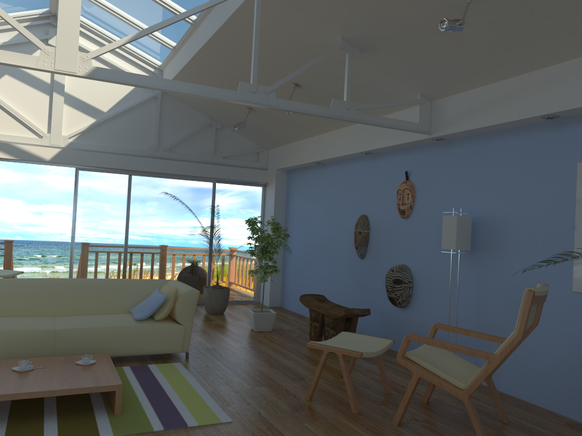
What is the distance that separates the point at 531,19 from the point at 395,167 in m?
2.44

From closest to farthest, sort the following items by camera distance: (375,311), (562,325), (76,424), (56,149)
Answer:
1. (76,424)
2. (562,325)
3. (375,311)
4. (56,149)

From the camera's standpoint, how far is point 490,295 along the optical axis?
14.2 ft

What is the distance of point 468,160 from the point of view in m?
4.64

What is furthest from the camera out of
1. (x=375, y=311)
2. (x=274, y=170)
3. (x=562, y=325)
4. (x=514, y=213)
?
(x=274, y=170)

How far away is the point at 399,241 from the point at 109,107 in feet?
15.2

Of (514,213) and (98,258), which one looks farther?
(98,258)

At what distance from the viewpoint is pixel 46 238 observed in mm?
12901

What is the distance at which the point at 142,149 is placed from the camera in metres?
7.54

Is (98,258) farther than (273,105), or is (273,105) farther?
(98,258)

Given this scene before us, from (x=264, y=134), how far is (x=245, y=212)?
4.47ft

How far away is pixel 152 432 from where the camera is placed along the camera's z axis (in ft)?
9.86

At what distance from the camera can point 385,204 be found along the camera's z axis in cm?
574

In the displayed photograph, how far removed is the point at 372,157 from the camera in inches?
237

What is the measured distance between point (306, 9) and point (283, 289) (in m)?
4.80

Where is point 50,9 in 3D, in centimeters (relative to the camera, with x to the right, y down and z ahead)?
(-326, -282, 682)

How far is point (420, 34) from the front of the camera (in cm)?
394

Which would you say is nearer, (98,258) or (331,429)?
(331,429)

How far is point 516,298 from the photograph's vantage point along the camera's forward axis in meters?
4.09

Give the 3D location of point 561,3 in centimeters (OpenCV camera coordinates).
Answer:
(167, -133, 312)

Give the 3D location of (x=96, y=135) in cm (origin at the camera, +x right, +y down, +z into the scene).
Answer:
(-280, -118, 726)

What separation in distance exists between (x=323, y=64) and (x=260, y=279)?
258 cm

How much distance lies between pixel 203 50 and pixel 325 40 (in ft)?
5.90
